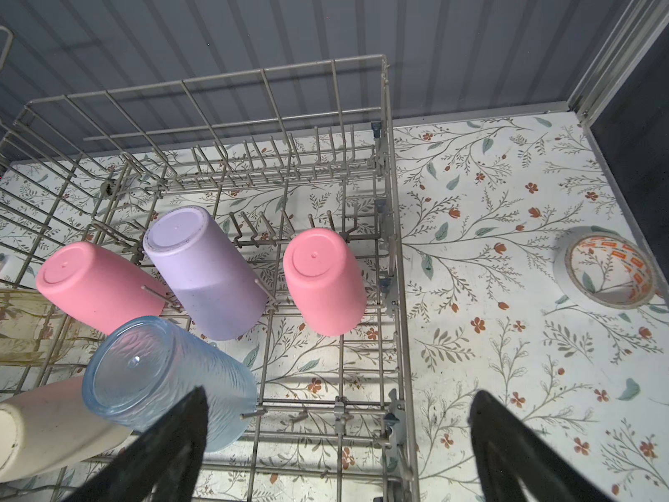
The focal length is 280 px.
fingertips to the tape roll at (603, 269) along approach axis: 0.232 meters
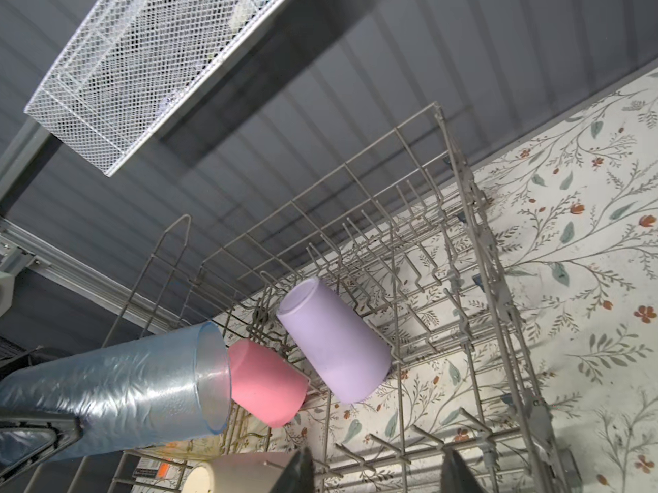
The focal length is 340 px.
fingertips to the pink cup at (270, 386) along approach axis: 0.266 meters
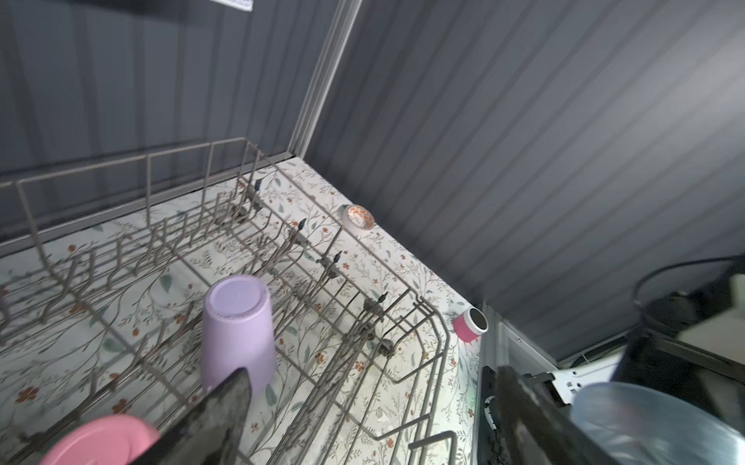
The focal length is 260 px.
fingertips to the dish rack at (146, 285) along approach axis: 0.251 meters
